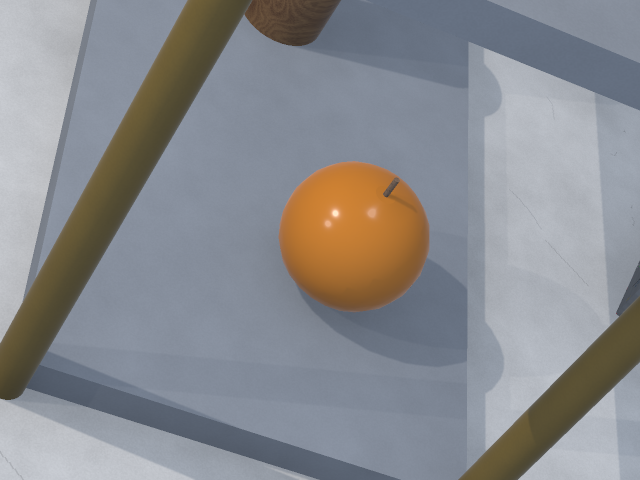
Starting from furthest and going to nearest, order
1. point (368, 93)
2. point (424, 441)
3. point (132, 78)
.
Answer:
point (368, 93)
point (132, 78)
point (424, 441)

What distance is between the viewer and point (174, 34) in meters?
0.519

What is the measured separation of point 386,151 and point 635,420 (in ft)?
0.558

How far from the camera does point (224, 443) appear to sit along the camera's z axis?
684mm

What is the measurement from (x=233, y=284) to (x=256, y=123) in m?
0.096

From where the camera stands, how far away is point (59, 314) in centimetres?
61.7

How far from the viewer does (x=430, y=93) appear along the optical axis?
850 millimetres

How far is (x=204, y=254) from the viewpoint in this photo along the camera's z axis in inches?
28.43

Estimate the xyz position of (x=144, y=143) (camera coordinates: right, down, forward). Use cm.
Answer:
(-5.6, -3.1, 54.8)

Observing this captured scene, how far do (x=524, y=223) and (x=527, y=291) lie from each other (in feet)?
0.142

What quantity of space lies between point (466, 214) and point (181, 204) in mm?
148

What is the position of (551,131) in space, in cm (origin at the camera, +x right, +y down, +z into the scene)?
(12.1, -5.7, 90.2)

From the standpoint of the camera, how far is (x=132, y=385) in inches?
26.21

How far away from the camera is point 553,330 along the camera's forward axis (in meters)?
0.812

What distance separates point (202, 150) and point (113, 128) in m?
0.041

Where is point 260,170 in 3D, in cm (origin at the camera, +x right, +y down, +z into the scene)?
(-2.6, -3.1, 76.6)

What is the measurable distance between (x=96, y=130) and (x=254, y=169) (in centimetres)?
7.4

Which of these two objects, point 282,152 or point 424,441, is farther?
point 282,152

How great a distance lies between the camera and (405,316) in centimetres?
75.2

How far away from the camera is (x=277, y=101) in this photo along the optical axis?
2.619 ft

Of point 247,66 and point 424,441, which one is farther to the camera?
point 247,66

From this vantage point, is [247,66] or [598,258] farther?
[598,258]

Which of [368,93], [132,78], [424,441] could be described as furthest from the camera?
[368,93]
